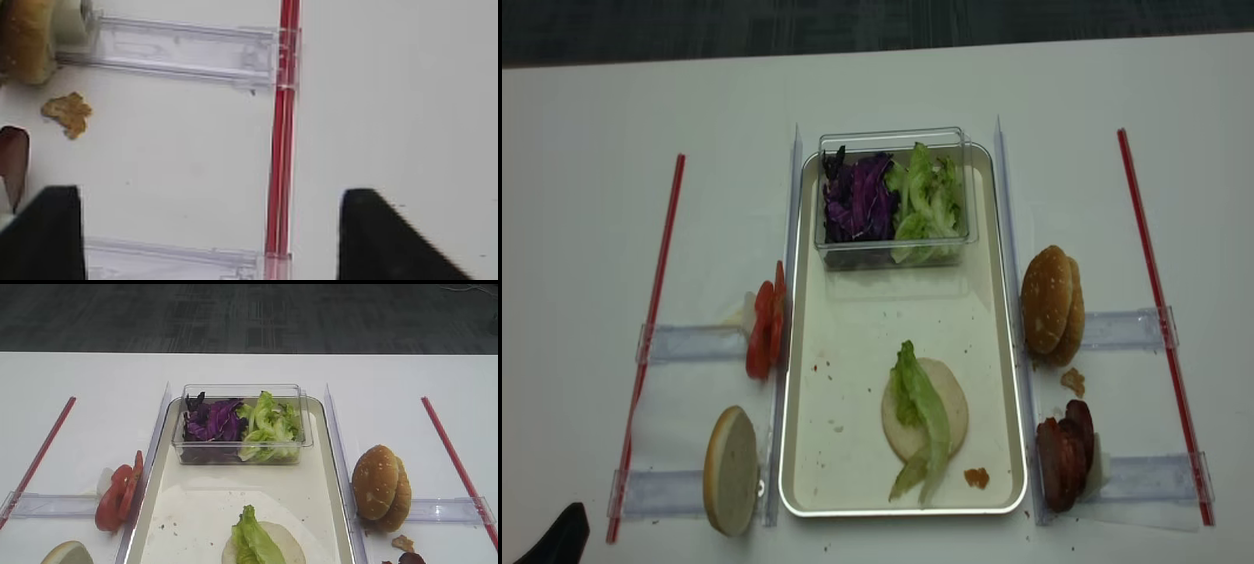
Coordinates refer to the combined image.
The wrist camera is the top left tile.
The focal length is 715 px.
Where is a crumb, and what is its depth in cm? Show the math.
Location: (70, 113)
Edges: (59, 124), (83, 96)
Size in the image = sqrt((83 - 59)^2 + (124 - 96)^2) = 37 px
True size ≈ 1.9 cm
Depth = focal length * true size / size in the image = 715 * 1.9 / 37 = 36.7 cm
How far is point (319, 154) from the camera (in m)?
0.369
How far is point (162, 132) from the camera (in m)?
0.374
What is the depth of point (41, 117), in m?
0.377
